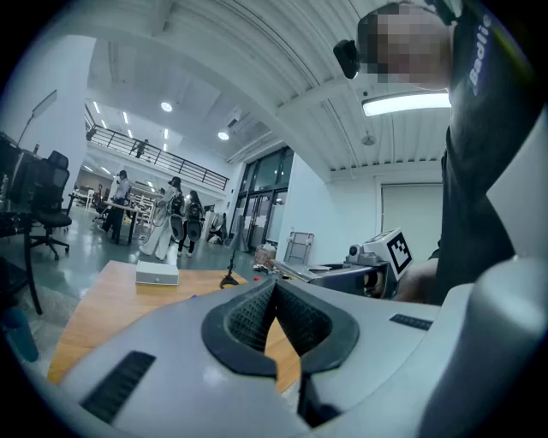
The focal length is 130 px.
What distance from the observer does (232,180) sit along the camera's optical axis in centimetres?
602.0

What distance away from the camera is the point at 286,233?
3421 millimetres

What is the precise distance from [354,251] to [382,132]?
2.390 meters

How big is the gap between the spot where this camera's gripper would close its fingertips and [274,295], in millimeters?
19

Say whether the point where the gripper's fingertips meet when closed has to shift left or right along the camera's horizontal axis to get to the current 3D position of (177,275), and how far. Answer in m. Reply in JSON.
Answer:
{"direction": "left", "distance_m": 0.574}

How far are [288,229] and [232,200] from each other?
349.8 cm

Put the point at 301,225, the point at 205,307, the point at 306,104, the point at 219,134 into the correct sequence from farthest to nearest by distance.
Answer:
the point at 219,134
the point at 301,225
the point at 306,104
the point at 205,307

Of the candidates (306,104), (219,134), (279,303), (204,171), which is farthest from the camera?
(204,171)

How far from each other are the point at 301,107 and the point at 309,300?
2.017m

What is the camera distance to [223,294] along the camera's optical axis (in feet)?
0.252

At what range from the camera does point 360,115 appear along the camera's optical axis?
51.07 inches

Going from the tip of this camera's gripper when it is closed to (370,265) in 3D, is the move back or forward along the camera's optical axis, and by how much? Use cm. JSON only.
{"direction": "forward", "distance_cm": 5.6}

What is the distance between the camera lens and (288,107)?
1.403m

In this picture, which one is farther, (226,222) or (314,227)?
(226,222)

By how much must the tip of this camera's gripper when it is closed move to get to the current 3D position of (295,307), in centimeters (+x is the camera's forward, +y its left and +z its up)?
(-3.2, -0.7, -0.9)

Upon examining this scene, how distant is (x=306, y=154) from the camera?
2152 millimetres

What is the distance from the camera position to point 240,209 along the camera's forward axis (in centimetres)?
568.4

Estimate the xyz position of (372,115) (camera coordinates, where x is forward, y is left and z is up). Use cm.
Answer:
(97.5, -107.2, 112.7)

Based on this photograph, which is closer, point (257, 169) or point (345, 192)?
point (345, 192)

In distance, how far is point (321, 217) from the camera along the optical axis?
2.888 metres

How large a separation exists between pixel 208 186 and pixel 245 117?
3.365 m

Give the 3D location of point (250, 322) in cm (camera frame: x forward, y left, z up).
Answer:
(7.2, 1.6, -7.0)

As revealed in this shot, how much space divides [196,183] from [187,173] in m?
0.585

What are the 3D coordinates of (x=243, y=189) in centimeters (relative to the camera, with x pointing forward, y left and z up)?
(583.4, 143.5, 133.2)

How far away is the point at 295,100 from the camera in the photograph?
133.4 cm

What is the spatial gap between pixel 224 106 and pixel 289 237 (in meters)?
4.701

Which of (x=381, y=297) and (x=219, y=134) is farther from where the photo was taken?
(x=219, y=134)
